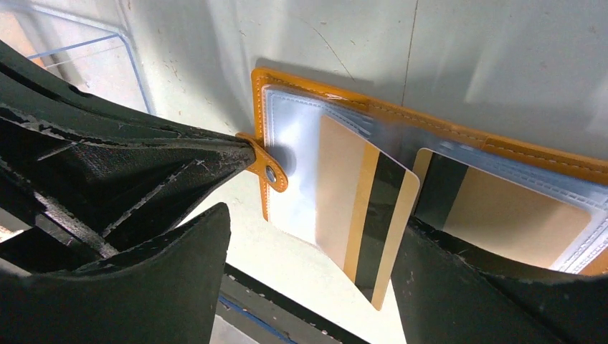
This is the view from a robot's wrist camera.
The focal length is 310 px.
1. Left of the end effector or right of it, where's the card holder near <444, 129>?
Right.
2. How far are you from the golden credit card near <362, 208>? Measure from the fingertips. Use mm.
29 mm.
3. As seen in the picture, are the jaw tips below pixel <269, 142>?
Yes.
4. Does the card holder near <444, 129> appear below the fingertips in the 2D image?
No.
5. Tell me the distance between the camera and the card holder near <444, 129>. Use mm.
112 mm.
